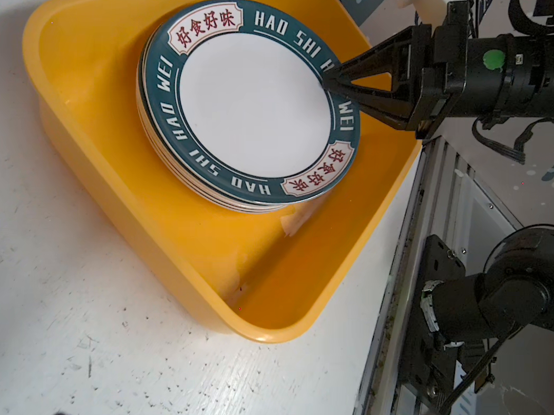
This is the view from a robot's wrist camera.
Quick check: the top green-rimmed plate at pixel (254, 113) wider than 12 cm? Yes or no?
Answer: yes
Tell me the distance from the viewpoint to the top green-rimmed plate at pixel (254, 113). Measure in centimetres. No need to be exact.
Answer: about 31 cm
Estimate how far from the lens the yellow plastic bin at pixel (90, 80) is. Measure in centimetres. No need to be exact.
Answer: about 28 cm
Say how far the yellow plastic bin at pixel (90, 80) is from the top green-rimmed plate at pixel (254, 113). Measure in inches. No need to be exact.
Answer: about 5 in
